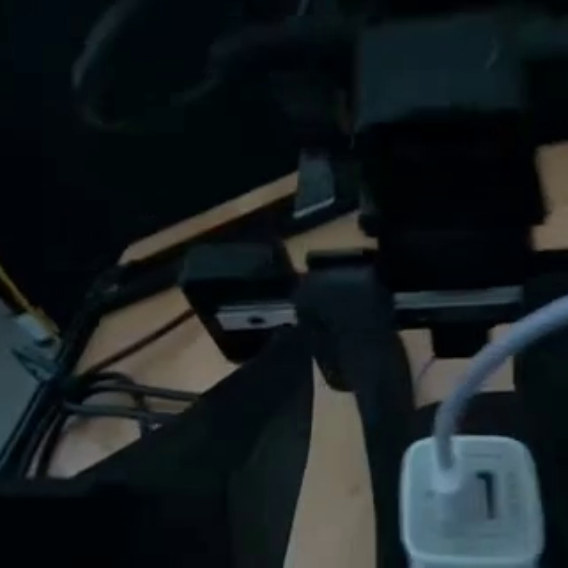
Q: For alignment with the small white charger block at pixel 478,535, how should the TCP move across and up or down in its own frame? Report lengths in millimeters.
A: It's 18 millimeters right and 51 millimeters down in the gripper's frame.
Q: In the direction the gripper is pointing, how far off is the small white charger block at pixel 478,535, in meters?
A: About 0.006 meters along the axis.
